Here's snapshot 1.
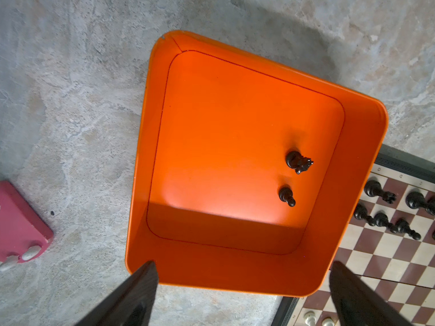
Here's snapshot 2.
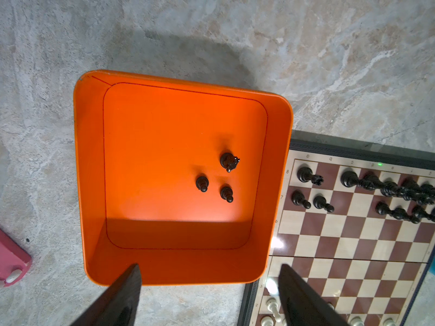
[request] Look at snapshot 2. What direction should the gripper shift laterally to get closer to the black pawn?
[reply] right
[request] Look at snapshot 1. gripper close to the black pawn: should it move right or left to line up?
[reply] right
